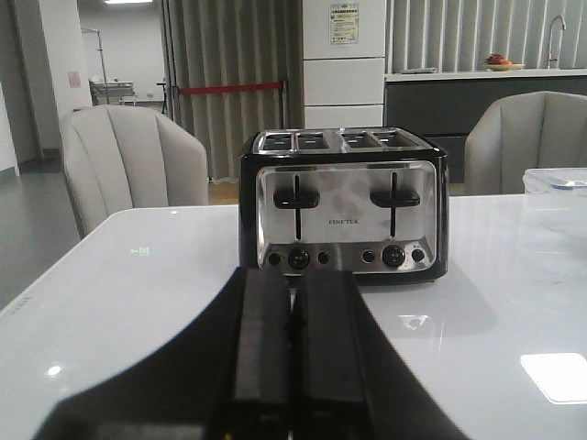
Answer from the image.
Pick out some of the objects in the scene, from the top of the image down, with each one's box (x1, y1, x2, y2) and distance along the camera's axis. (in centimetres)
beige chair: [465, 92, 587, 194], 169.6 cm
beige chair: [61, 105, 208, 236], 149.6 cm
silver black toaster: [239, 127, 448, 282], 53.3 cm
clear plastic container: [523, 168, 587, 239], 75.8 cm

